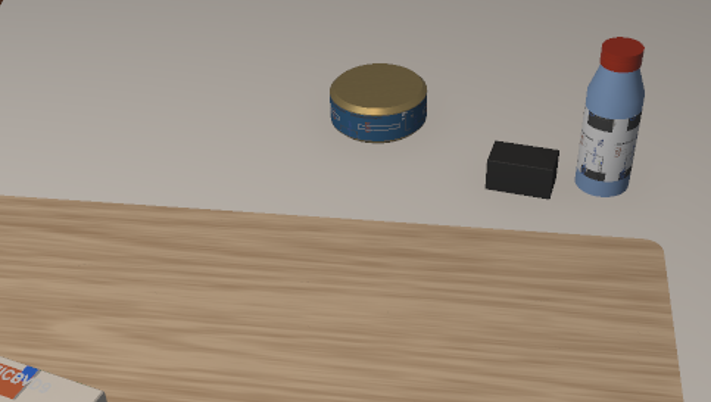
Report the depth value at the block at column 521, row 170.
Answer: 31.4 inches
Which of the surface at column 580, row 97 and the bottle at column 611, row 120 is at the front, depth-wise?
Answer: the bottle at column 611, row 120
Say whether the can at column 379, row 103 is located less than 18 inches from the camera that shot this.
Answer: no
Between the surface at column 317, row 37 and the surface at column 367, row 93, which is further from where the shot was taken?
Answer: the surface at column 317, row 37
